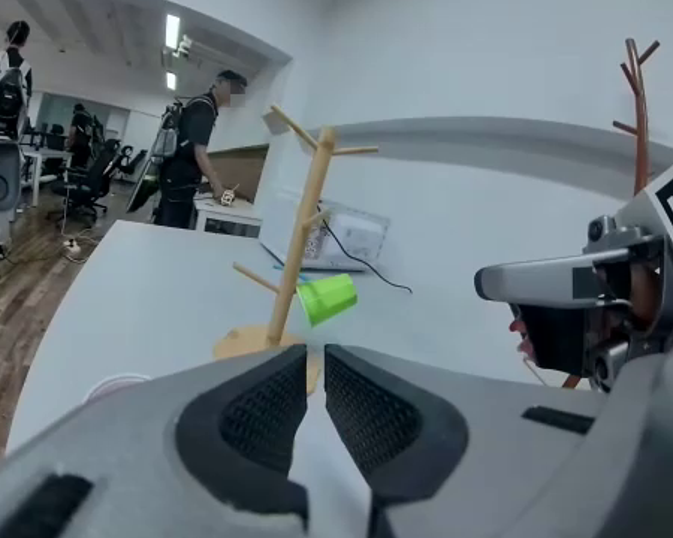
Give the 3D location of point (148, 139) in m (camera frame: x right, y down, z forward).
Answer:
(-4.302, -2.852, 3.617)

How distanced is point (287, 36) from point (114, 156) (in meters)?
2.697

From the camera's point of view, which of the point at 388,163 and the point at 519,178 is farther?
the point at 388,163

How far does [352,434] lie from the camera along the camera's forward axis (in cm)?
9.2

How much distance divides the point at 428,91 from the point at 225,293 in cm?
114.4

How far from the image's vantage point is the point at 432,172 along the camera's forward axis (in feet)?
3.162

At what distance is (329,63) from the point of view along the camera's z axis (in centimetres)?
132.3

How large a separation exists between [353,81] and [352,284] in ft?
4.824

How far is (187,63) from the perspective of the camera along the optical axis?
98.01 inches

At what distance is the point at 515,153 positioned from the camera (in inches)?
27.33

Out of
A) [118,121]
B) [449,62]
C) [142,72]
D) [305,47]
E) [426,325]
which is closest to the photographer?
[426,325]

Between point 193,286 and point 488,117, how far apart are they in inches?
42.91

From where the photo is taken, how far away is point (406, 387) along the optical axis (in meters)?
0.075

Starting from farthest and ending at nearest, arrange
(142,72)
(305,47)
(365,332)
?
(142,72) > (305,47) > (365,332)

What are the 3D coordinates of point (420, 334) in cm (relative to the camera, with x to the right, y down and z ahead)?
(21.7, 17.1, 57.1)

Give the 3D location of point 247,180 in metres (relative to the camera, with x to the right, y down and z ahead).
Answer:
(-1.202, -1.190, 2.744)

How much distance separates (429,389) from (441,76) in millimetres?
1208

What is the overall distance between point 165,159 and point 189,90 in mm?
4219

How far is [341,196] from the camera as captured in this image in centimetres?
140.3

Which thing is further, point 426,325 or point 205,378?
point 426,325

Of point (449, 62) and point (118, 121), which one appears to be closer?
point (449, 62)

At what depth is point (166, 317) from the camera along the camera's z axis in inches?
12.52

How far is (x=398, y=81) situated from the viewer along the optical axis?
3.010 feet
